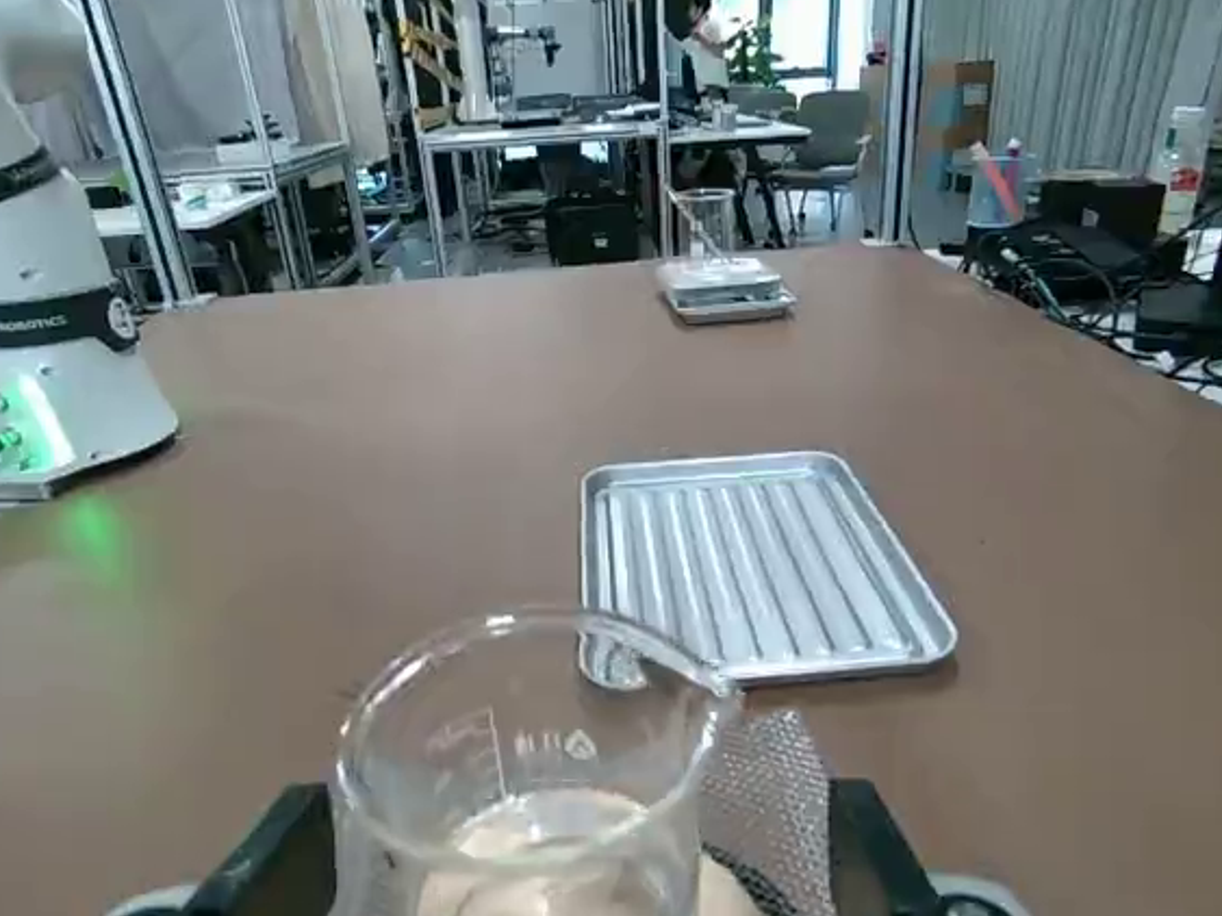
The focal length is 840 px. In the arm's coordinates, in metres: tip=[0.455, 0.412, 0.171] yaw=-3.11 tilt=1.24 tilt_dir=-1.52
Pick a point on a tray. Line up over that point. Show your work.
Tray: at (765, 561)
Where the gripper would land: (595, 850)
Offset right in the image ~ 0.081 m
Offset up in the image ~ 0.334 m
Image right, in the arm's axes = (cos(yaw), sin(yaw)) = (cos(-3.11), sin(-3.11)) = (-1.000, -0.032)
Image up, in the arm's axes = (-sin(yaw), cos(yaw)) = (0.032, -1.000)
Move = offset right * image right + offset up * image up = 0.081 * (-1.000, -0.032) + 0.334 * (0.032, -1.000) = (-0.070, -0.337) m
Goal = tip + move = (0.455, 0.412) + (-0.070, -0.337) = (0.385, 0.075) m
Length of the move = sqrt((-0.070)**2 + (-0.337)**2) = 0.344 m
Already lined up (within 0.02 m)? 0.344 >= 0.02, so no
